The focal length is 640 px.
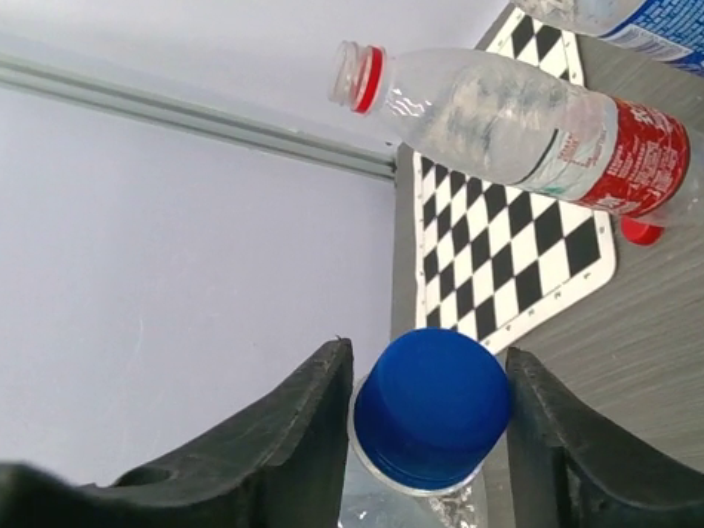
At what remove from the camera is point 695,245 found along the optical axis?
35.6cm

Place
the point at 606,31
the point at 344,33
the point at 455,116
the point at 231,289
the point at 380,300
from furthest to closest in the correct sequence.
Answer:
the point at 380,300 → the point at 231,289 → the point at 344,33 → the point at 455,116 → the point at 606,31

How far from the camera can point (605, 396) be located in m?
0.408

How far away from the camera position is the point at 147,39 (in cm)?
80.6

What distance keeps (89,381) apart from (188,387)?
0.106 metres

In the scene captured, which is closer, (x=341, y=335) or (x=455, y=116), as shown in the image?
(x=455, y=116)

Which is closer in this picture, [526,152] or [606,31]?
[606,31]

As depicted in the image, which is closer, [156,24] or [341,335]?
[156,24]

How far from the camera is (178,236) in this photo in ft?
2.809

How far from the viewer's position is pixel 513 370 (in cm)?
12.6

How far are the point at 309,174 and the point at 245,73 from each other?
169mm

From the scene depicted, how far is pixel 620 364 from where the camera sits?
1.315 ft

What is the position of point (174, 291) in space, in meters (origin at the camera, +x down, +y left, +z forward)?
(0.035, 0.216, 0.829)

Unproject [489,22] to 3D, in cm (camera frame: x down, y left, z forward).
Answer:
(-27.2, -15.7, 72.1)

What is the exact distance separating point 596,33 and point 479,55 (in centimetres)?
6.2

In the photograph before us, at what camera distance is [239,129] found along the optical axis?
36.07 inches

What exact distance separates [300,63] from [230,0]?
0.114 m

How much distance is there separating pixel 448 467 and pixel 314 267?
2.566 ft

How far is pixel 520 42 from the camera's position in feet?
2.025

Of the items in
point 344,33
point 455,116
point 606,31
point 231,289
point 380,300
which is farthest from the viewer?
point 380,300

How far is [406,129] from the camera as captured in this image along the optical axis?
31.3 centimetres

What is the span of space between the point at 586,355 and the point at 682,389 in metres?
0.095

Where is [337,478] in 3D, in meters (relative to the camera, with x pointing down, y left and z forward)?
(0.040, 0.002, 0.120)
